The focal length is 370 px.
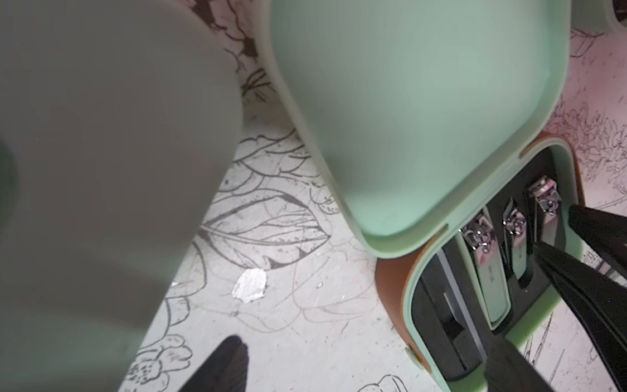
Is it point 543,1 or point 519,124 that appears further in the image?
point 519,124

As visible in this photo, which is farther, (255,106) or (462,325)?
(462,325)

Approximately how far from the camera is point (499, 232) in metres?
0.164

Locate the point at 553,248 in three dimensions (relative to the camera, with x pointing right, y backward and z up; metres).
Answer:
(0.112, -0.164, -0.023)

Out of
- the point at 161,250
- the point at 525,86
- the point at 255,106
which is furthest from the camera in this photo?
the point at 525,86

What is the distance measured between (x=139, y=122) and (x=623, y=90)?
0.242 metres

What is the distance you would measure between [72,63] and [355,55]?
71mm

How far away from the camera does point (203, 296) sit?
13.1cm

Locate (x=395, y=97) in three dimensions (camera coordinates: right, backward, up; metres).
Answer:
(0.028, -0.121, 0.031)

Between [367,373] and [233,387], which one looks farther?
[367,373]

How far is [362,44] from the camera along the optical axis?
11.0 cm

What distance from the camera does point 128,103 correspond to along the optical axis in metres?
0.076

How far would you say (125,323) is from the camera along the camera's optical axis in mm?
93

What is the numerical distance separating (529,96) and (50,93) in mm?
150

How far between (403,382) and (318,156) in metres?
0.131

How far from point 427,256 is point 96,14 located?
0.401 feet

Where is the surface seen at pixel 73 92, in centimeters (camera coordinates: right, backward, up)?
(-4.1, -7.2, 1.8)

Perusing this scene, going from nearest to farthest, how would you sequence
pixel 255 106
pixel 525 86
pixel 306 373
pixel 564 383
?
pixel 255 106, pixel 525 86, pixel 306 373, pixel 564 383

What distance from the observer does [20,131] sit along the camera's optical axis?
72 mm

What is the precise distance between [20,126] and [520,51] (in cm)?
14.5

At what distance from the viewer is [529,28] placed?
4.88 inches

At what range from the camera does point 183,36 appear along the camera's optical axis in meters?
0.074

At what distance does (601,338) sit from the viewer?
0.154m
